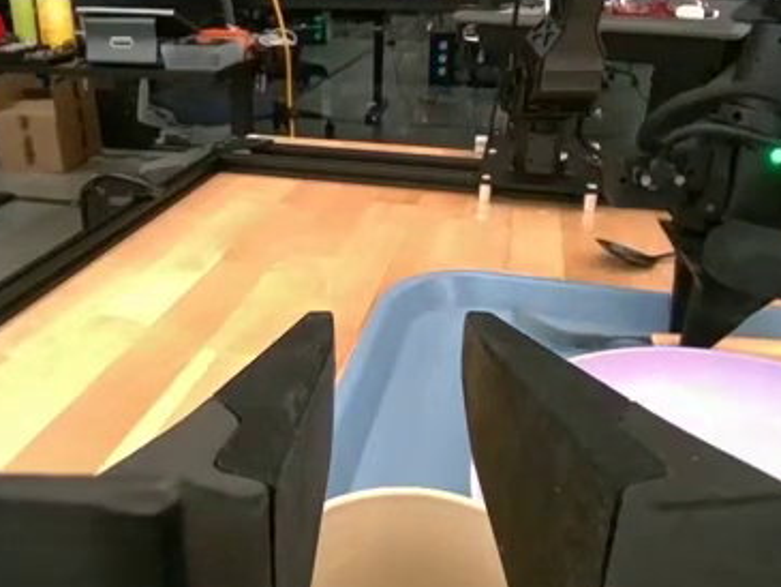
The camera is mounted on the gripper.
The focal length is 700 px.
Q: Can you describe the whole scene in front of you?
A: A light wooden table with a black frame along its edges holds a blue tray, a pale purple-rimmed dish, a tan rounded dish and a dark spoon. Black robotic equipment stands at the far edge and on the right, one part showing a green light. Behind the table is a cluttered workspace with cardboard boxes, other tables and a yellow cable.
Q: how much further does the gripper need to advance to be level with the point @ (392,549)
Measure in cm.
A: Along the tool axis, the point @ (392,549) sits beyond the tool tip by 5.4 cm.
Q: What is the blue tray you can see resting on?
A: The wooden tabletop.
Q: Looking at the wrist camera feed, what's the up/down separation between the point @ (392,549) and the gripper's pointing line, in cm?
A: In the wrist camera image, the vertical offset of the point @ (392,549) from the gripper's pointing line is 9.6 cm down.
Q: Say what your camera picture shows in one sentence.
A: My dark gripper fingers are over a wooden tabletop with a blue tray and dishes, with other black robotic equipment nearby.
